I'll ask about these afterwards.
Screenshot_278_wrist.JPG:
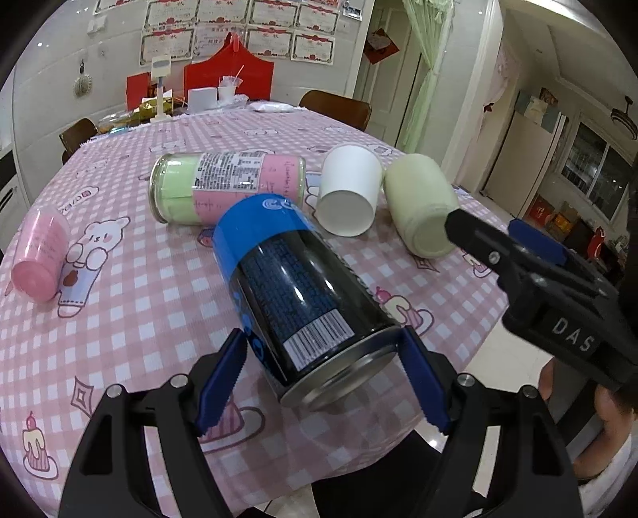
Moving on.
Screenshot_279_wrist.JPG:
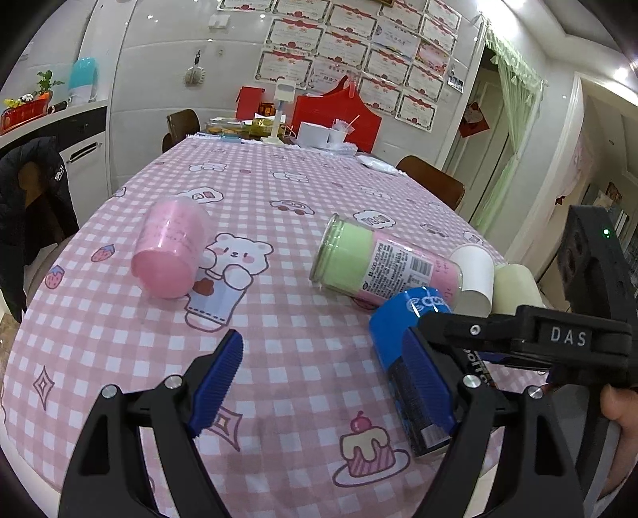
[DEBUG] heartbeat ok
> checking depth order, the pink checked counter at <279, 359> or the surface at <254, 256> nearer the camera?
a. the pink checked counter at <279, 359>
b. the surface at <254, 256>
a
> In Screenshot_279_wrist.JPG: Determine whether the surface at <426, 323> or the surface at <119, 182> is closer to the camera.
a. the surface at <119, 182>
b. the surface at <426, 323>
b
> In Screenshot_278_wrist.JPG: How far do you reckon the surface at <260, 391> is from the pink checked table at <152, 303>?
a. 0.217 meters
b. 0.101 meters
b
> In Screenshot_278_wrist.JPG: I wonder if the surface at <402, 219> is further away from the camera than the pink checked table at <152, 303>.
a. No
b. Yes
b
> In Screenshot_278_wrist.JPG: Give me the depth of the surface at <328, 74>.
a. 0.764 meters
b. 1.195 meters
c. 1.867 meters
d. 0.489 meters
b
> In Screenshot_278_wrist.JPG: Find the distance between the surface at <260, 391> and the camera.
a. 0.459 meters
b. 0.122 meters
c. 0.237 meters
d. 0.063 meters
b
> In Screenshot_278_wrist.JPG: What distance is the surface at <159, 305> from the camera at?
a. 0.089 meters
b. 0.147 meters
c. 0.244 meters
b
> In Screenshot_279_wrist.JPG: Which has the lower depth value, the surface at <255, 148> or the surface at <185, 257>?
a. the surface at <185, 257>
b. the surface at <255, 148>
a
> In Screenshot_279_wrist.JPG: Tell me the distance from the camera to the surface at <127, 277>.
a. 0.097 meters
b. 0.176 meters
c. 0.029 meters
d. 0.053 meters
b
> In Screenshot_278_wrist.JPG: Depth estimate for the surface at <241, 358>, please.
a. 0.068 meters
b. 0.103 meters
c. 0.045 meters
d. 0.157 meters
b
